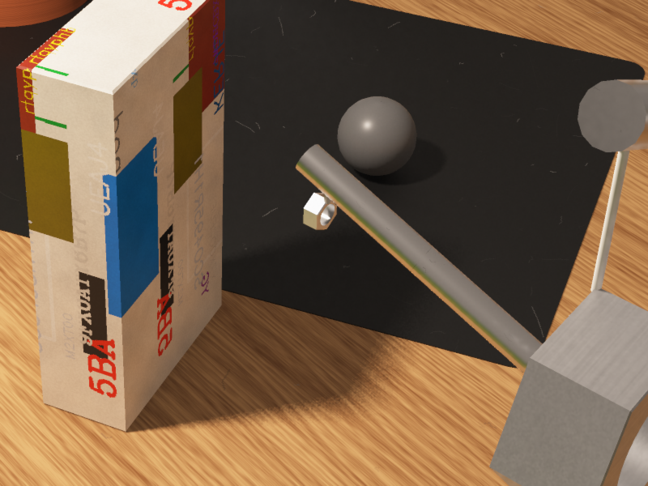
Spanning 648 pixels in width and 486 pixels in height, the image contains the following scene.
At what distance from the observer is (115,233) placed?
22.75 inches

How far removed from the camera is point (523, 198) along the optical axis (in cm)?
78.4

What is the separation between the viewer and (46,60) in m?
0.56

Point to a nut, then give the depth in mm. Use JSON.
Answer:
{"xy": [319, 212], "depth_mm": 449}

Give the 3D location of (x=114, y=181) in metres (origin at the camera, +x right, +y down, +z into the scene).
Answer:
(-0.075, -0.022, 0.563)

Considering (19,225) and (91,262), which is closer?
(91,262)

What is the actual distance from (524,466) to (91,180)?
32.1 centimetres

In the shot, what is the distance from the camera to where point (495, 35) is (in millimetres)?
912

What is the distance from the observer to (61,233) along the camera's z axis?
1.932ft

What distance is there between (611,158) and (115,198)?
0.34 m

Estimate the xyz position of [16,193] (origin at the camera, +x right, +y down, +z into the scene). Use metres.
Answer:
(-0.151, -0.024, 0.766)

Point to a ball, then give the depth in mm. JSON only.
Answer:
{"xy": [377, 136], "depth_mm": 766}

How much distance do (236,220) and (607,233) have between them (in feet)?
1.60

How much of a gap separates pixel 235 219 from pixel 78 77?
0.22 m

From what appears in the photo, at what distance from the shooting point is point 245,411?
65.3cm

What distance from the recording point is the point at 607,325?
27.8 cm

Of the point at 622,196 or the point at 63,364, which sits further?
the point at 622,196

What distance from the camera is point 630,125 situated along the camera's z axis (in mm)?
254
